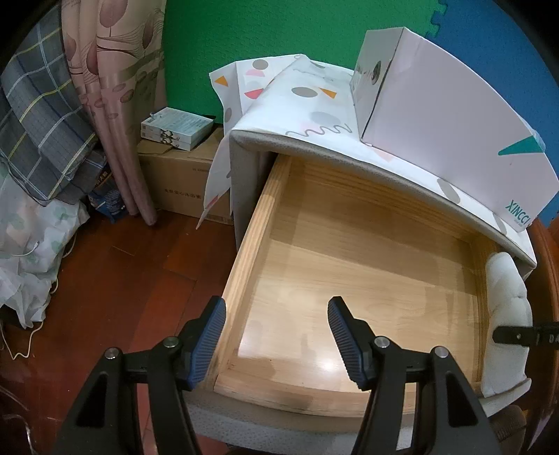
What distance separates pixel (160, 144) from the camera, in centimetres?

~45.0 centimetres

What distance separates pixel (449, 245) from the camera, in centimetres?

~28.5 centimetres

What distance separates pixel (341, 136) from the camera, in centimetres?

~15.4 centimetres

What distance separates pixel (226, 342) from the camera, in centimetres?

~13.0 centimetres

What distance separates pixel (332, 294) from the camera, in centimetres?

~22.5 centimetres

